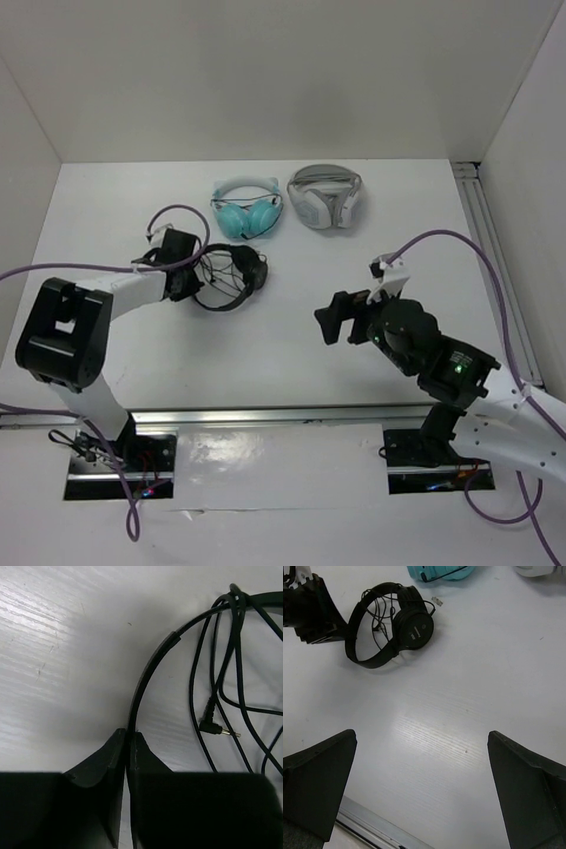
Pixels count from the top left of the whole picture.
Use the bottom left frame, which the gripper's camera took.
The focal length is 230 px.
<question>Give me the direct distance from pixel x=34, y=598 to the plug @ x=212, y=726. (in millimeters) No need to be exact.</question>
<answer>129 millimeters</answer>
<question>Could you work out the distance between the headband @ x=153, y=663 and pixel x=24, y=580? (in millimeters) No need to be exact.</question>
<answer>80 millimeters</answer>
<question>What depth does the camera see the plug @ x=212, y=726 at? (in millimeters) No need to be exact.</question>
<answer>155 millimeters</answer>
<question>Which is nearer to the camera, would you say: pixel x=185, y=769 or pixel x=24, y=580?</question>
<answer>Pixel x=24, y=580</answer>
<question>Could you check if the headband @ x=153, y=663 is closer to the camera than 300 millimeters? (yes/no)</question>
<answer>Yes</answer>
